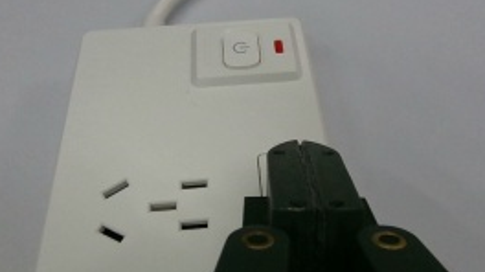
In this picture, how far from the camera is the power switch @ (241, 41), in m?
0.145m or so.
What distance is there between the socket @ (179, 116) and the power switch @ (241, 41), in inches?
The distance is about 1.5in.
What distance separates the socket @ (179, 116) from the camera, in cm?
It's 13.1cm away.
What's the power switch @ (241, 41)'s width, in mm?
Around 13mm across.
